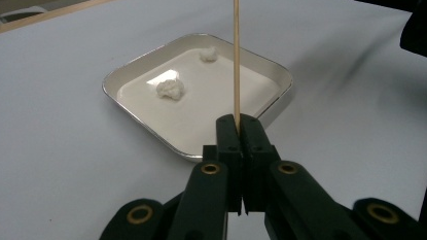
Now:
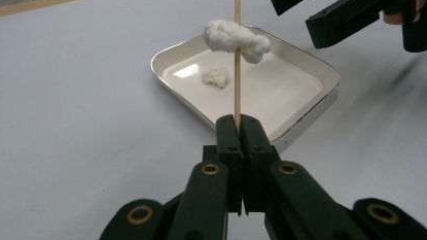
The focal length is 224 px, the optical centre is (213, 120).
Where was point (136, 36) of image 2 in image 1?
[91, 56]
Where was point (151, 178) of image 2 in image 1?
[102, 204]
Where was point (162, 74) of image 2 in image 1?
[116, 93]
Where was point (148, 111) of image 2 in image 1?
[101, 133]
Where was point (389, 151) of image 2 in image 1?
[343, 146]
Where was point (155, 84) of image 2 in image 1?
[109, 105]
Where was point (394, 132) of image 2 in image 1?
[348, 125]
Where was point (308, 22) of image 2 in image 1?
moved
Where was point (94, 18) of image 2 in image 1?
[47, 41]
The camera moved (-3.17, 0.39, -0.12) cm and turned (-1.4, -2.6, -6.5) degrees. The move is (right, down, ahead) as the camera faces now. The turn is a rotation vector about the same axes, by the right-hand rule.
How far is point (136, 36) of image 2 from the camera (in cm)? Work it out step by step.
In image 1: (91, 56)
Lens distortion: small
Corrected for the turn = (91, 56) rotated by (1.4, 2.6, 6.5) degrees = (111, 39)
Disparity in x = 111 − 136 = -25 px
Pixels from centre = 111 − 213 = -102 px
Depth = (focal length × move right − pixels from centre × move ahead) / disparity = (224 × (-3.17) − (-102) × (-0.12)) / (-25) = (-710.08 − 12.24) / (-25) = -722.32 / (-25) = 28.9 cm
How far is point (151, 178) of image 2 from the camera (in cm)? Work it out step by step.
In image 1: (102, 204)
Lens distortion: small
Corrected for the turn = (102, 204) rotated by (1.4, 2.6, 6.5) degrees = (107, 184)
Disparity in x = 107 − 151 = -44 px
Pixels from centre = 107 − 213 = -106 px
Depth = (focal length × move right − pixels from centre × move ahead) / disparity = (224 × (-3.17) − (-106) × (-0.12)) / (-44) = (-710.08 − 12.72) / (-44) = -722.8 / (-44) = 16.4 cm
